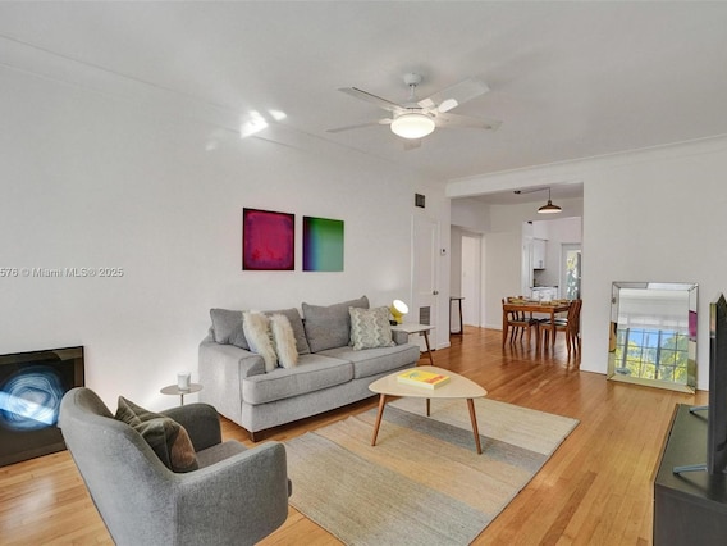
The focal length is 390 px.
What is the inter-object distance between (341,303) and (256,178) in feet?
5.59

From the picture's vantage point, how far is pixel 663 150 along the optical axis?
457 centimetres

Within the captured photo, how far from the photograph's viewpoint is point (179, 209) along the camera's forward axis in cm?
349

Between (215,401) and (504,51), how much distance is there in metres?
3.48

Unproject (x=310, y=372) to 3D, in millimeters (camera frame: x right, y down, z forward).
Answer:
(-445, 835, 3291)

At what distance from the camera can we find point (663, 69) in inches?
112

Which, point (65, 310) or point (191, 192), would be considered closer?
point (65, 310)

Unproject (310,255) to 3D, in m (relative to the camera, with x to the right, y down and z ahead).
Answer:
(-0.61, -0.20, 4.49)

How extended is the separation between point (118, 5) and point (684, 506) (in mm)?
3433

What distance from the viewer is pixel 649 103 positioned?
3.40 metres

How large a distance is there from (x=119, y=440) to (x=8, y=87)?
2.81m

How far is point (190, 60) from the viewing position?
282cm

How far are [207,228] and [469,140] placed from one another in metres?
2.98

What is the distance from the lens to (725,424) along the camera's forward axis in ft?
4.22

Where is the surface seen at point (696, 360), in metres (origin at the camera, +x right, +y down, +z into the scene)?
(3.77, 0.99, 4.37)

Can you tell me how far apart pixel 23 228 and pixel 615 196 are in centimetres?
602

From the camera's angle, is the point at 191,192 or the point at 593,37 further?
the point at 191,192

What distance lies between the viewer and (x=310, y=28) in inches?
94.5

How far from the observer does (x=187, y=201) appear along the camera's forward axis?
11.6 feet

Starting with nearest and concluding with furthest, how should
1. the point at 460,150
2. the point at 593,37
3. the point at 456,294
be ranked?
the point at 593,37, the point at 460,150, the point at 456,294

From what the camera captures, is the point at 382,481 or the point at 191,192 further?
the point at 191,192

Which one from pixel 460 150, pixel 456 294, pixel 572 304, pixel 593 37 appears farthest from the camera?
pixel 456 294

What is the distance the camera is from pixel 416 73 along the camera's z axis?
2.88 m
